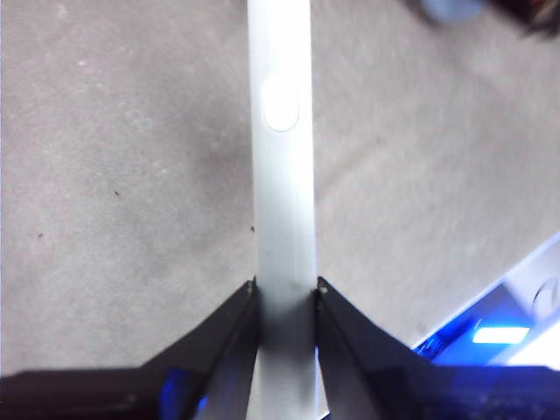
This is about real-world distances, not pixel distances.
[INFO] distance from the spot at pixel (102,367) to the spot at pixel (73,283): 7.4 centimetres
[INFO] distance from the spot at pixel (401,357) to the spot at pixel (305,40): 8.6 centimetres
[INFO] distance from the spot at pixel (122,163) to the spot at pixel (447,143): 29.1 centimetres
[INFO] the spot at pixel (305,40) camera range: 11.3 centimetres
